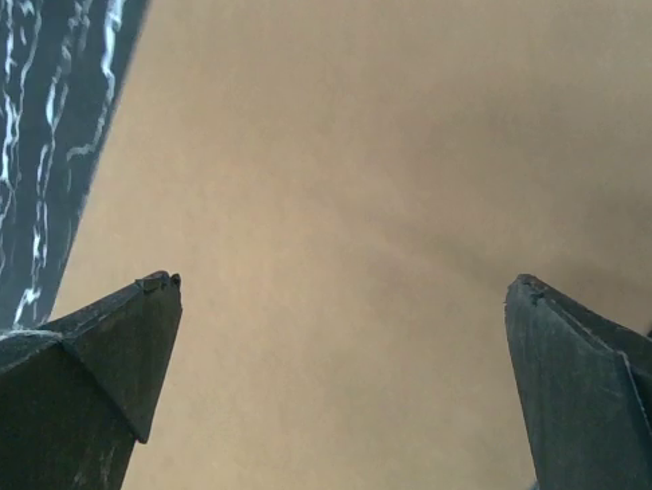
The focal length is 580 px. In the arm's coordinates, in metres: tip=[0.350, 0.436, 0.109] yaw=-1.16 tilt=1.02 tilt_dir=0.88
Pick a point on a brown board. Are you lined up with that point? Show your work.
Brown board: at (468, 90)
Where the gripper would land if it went straight down: (485, 262)
Error right in the image: about -0.005 m
Error up in the image: about 0.066 m
Image right, in the arm's axes = (cos(yaw), sin(yaw)) = (cos(-1.16), sin(-1.16)) = (0.399, -0.917)
Image up, in the arm's axes = (-sin(yaw), cos(yaw)) = (0.917, 0.399)
Move = error right * image right + error up * image up = -0.005 * (0.399, -0.917) + 0.066 * (0.917, 0.399) = (0.059, 0.031) m
New position = tip + move = (0.350, 0.436) + (0.059, 0.031) = (0.409, 0.467) m
Length of the move = sqrt(0.059^2 + 0.031^2) = 0.067 m
Lined up (within 0.02 m)? 0.067 >= 0.02, so no
